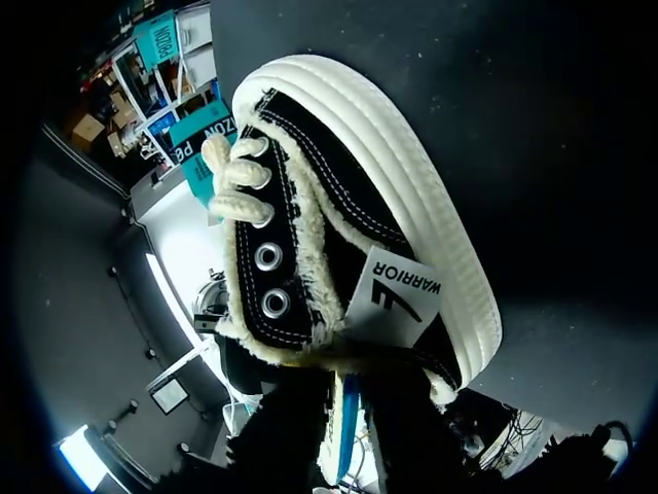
1. How far away from the viewer does the point at (192, 236) sit? (in cm) A rough figure will do. Say it as you would aloud.
Two hundred seventy-five centimetres.
2. depth of the point at (170, 206) relative to the point at (331, 78), how much more
(in cm) A rough figure will do. Say it as you would aloud.
Two hundred fifty-three centimetres.
3. How far off is the point at (365, 258) from whoever took this picture? (in cm) A rough figure will do. Say it as you would aloud.
Eight centimetres.
